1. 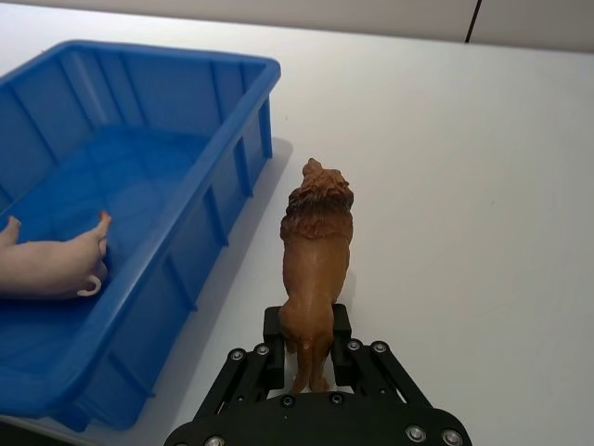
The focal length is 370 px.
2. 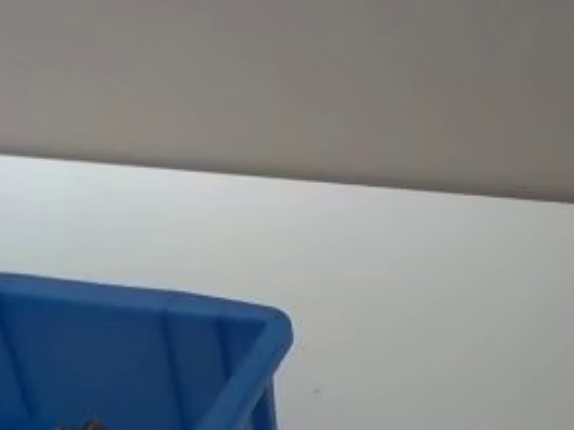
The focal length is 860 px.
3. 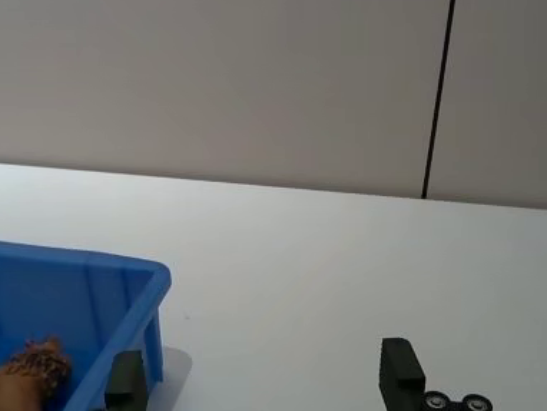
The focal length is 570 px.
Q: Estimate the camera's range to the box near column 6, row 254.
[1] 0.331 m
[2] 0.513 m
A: 1
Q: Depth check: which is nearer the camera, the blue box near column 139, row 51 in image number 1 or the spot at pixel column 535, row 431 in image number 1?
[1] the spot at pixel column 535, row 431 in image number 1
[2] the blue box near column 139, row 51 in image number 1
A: 1
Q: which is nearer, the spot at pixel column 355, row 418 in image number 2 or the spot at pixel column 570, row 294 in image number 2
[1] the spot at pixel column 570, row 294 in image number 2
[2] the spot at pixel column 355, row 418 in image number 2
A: 2
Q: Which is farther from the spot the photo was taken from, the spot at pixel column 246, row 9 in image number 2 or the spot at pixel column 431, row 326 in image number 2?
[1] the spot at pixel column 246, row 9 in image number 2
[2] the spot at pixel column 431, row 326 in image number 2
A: 1
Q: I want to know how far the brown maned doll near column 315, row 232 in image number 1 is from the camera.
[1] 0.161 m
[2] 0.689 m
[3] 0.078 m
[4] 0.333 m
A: 1
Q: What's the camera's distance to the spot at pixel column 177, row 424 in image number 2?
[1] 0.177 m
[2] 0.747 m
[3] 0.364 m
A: 3
